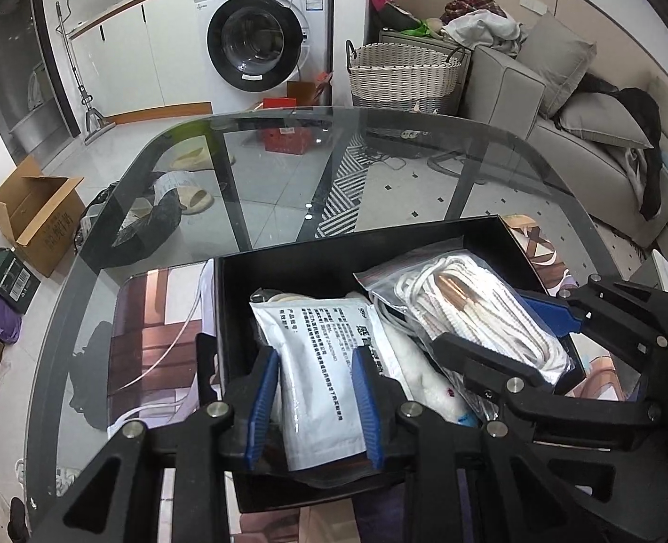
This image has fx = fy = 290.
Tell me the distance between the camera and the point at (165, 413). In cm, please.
about 15.4 centimeters

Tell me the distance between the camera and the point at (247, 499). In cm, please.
about 7.8 centimeters

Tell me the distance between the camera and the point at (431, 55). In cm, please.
about 99.4 centimeters

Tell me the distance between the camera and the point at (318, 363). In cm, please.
about 12.8 centimeters

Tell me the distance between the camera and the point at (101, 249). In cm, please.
about 26.4 centimeters

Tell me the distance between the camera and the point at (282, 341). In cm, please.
about 12.8 centimeters

